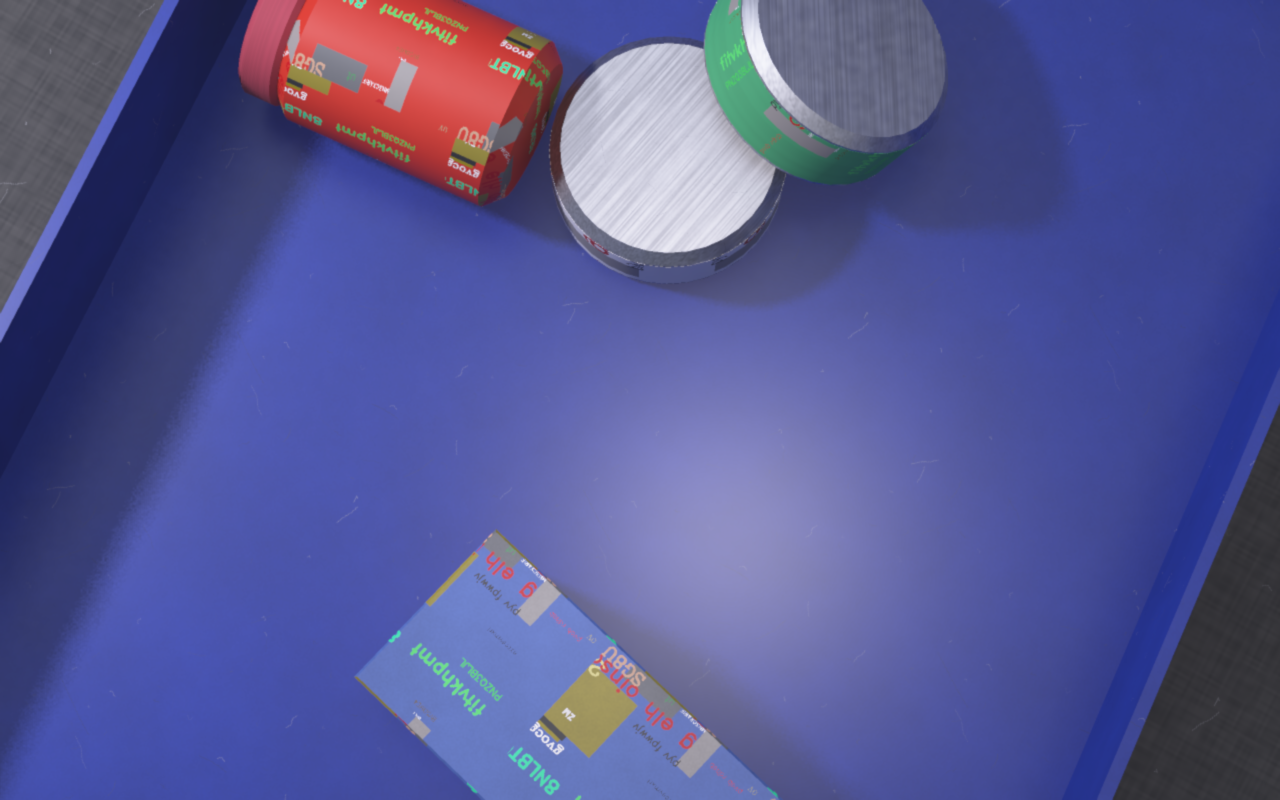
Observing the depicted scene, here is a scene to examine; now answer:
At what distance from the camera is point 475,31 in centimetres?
87.2

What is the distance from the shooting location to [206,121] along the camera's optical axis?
0.93 meters

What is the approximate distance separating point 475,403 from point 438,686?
0.13m

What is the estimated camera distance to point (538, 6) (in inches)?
36.82

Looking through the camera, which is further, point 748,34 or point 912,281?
point 912,281

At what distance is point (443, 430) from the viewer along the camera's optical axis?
2.971 ft

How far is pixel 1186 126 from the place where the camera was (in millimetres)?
928

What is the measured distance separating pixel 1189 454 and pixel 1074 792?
132 millimetres

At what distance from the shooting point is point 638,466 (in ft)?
2.96

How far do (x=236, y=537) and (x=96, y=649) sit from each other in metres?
0.06

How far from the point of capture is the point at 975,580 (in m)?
0.90

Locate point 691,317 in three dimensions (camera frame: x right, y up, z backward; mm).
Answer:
(19, 30, -914)

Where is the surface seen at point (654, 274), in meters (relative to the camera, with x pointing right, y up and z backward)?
(0.005, 0.045, -0.898)

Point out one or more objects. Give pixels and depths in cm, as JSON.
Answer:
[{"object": "can", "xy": [657, 166], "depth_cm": 88.8}]

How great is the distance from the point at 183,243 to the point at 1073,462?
333 mm

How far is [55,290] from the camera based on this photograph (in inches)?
34.20
